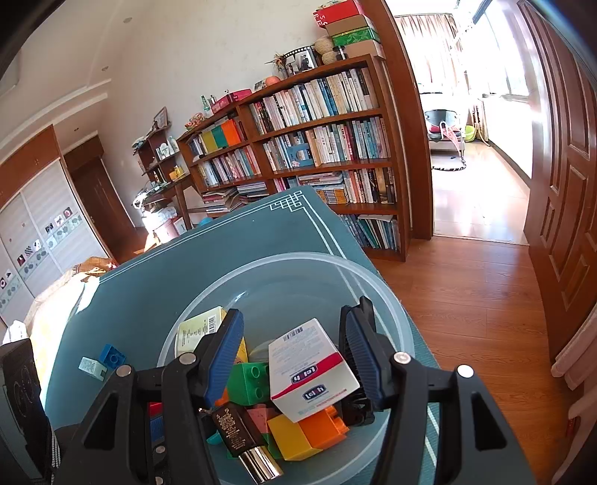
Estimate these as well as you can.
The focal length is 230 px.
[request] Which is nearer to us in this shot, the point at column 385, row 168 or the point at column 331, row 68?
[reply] the point at column 331, row 68
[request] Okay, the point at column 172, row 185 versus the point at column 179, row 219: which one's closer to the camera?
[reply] the point at column 172, row 185
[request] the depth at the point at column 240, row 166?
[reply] 1.51 metres
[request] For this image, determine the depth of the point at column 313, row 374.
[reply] 0.11 metres
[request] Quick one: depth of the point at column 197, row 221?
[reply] 2.17 metres
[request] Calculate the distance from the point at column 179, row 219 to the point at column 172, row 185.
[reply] 0.92 metres
